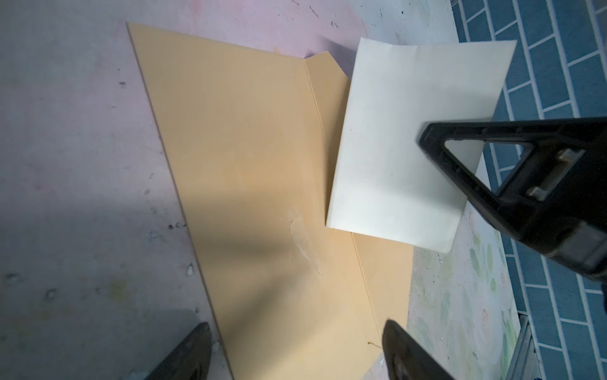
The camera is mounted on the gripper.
1. Does a rightward nudge carry the letter at (404, 138) toward the centre or away from the centre of the image?
away from the centre
2. Hand placement for shoving the letter at (404, 138) away from the gripper: left or right side of it, from the camera's view?
left
